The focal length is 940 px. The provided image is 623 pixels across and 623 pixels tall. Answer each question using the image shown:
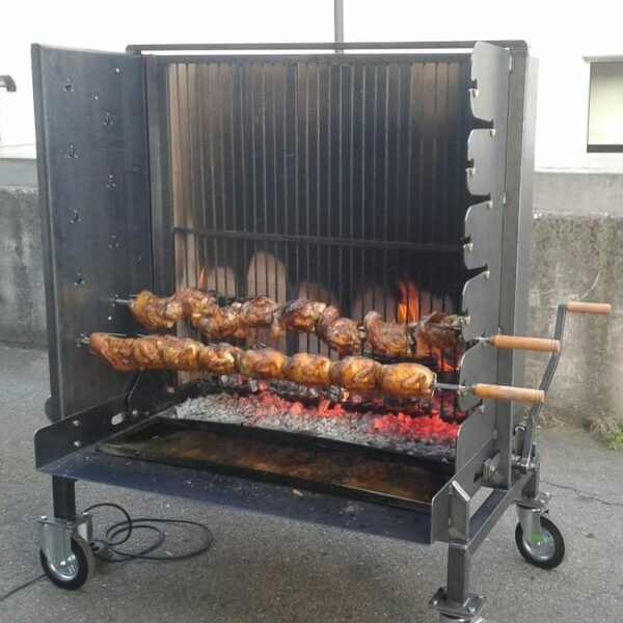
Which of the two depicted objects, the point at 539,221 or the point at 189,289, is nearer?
the point at 189,289

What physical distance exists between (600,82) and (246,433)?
4.14m

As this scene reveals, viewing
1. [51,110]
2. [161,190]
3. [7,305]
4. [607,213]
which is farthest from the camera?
[7,305]

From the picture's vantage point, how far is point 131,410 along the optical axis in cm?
353

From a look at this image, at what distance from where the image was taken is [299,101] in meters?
3.24

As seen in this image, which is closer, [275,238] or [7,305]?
[275,238]

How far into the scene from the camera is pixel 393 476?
9.99ft

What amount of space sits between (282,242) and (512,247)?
947mm

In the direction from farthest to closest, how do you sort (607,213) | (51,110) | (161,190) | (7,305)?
(7,305), (607,213), (161,190), (51,110)

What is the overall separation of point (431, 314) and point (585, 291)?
5.97ft

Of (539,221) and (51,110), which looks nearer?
(51,110)

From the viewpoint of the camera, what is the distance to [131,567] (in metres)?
3.38

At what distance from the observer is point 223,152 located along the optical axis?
3.43 meters

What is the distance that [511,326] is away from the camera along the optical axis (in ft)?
9.16

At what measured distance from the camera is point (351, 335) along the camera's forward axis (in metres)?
3.02

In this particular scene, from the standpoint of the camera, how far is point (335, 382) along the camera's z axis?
296 centimetres

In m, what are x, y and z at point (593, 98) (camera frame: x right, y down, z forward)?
(1.92, -1.45, 6.39)

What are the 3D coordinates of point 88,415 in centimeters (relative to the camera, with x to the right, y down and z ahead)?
(-78, 37, 329)

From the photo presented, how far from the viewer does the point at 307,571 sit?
334 cm

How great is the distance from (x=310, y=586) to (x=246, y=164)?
1.51m

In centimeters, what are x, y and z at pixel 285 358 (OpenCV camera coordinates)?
(-9, 15, 306)

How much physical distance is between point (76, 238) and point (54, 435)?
0.66 m

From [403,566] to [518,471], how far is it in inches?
23.6
